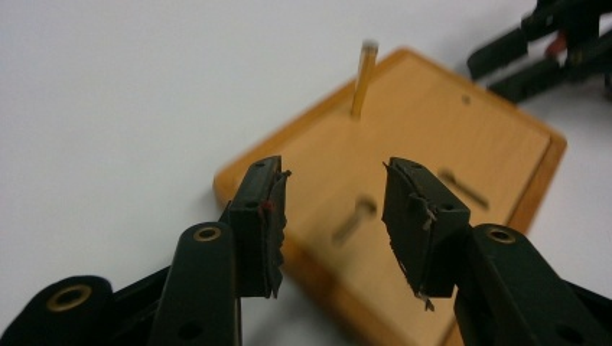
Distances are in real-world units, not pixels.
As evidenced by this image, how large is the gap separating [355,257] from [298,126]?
0.237 feet

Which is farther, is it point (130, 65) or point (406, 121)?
point (130, 65)

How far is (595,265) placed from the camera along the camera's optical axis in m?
0.16

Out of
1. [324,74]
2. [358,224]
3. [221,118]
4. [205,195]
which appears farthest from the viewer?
[324,74]

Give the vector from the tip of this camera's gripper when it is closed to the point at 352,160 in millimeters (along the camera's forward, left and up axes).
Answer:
(38, -13, 12)

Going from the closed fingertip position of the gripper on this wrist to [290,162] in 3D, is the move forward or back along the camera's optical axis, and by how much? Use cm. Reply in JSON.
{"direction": "forward", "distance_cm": 3.4}

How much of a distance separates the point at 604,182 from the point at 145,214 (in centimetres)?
26.5

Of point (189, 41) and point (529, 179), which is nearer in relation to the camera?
point (529, 179)

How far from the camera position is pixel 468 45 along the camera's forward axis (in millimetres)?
278

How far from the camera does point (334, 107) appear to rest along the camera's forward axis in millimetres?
171

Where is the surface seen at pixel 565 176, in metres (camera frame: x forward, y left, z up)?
(0.193, -0.163, -0.003)

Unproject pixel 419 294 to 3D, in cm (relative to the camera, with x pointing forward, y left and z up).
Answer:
(7.8, -2.9, -3.1)

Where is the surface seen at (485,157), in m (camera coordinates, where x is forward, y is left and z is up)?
(0.163, -0.095, 0.008)

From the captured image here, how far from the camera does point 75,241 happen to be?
13.3 centimetres

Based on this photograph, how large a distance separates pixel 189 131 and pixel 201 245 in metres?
0.12

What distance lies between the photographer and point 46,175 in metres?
0.15

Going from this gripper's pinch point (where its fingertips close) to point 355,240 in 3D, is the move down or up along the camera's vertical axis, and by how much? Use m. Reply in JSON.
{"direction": "down", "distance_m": 0.021}

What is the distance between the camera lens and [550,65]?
0.611 feet

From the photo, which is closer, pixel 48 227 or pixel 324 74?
pixel 48 227

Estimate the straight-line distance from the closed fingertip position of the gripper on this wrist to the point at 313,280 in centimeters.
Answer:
3.4

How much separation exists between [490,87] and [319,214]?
0.15 meters

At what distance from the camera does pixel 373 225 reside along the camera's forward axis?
131mm

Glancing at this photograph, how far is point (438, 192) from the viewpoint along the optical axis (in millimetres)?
78

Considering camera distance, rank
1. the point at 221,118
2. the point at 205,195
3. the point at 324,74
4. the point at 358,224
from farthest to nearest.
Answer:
the point at 324,74 > the point at 221,118 > the point at 205,195 > the point at 358,224

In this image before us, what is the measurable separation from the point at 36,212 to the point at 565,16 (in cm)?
32.6

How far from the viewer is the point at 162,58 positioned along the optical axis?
21.3 centimetres

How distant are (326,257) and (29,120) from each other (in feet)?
0.58
